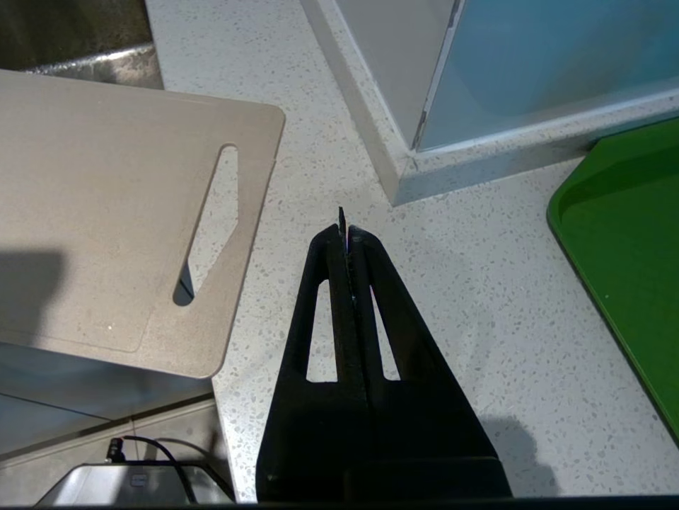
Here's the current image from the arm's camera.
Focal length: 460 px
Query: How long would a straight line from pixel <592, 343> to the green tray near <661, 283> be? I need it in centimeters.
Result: 8.6 centimeters.
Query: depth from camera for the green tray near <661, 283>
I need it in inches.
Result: 15.2 inches.
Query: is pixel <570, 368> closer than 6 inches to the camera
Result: No.
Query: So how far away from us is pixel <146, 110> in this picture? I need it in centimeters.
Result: 43.7 centimeters.
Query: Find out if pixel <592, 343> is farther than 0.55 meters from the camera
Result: No.
